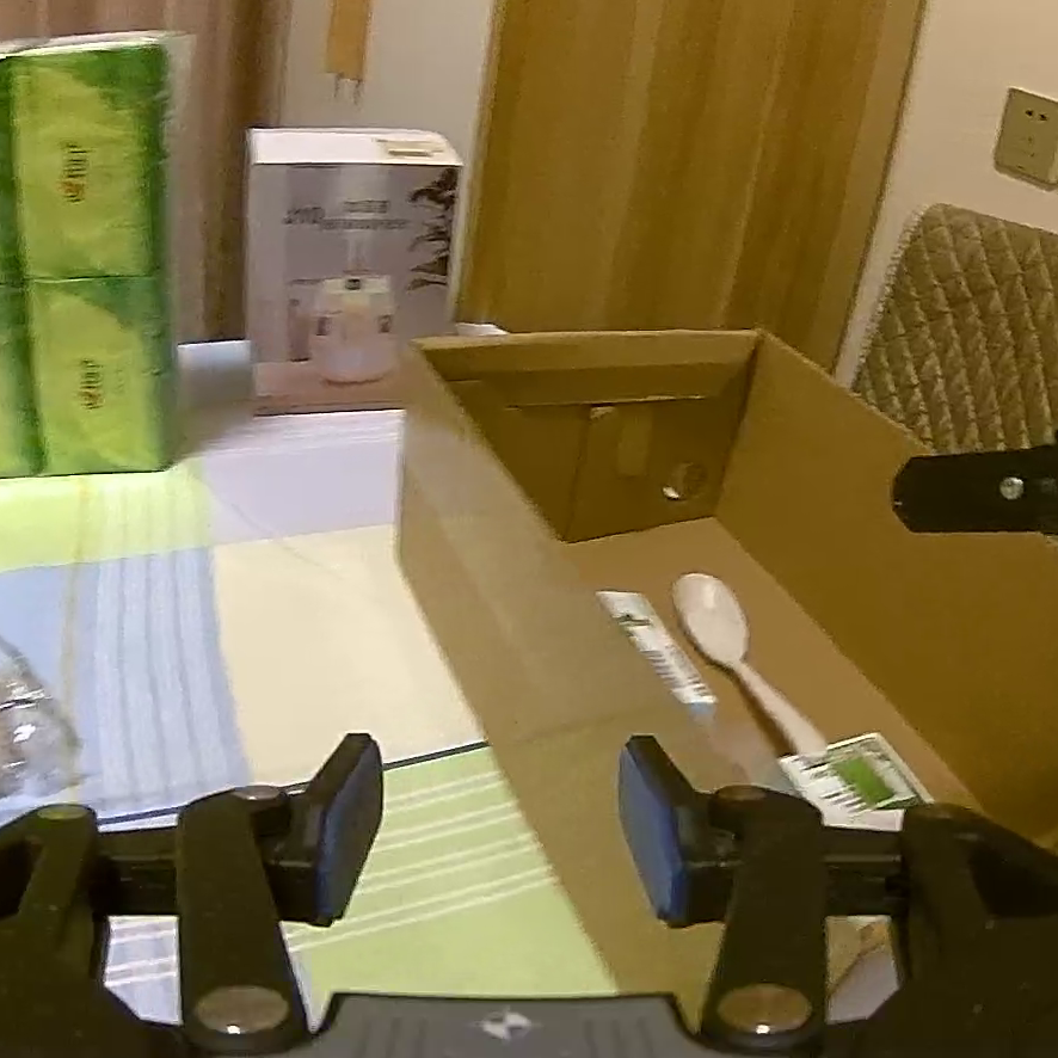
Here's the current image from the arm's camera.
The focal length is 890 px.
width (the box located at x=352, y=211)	136 mm
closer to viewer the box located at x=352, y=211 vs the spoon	the spoon
